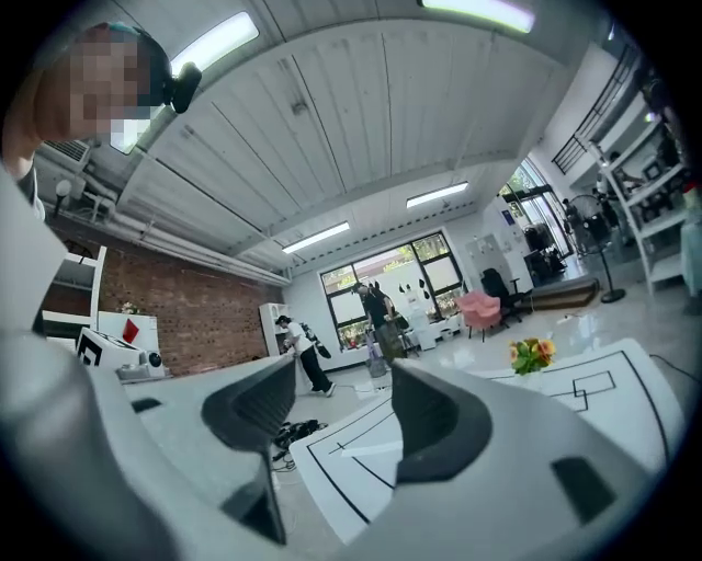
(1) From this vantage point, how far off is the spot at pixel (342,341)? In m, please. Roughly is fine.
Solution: 3.9 m
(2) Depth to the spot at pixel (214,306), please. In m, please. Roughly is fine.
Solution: 2.2 m
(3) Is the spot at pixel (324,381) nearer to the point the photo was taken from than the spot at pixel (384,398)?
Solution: no
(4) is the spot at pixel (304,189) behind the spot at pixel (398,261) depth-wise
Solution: no
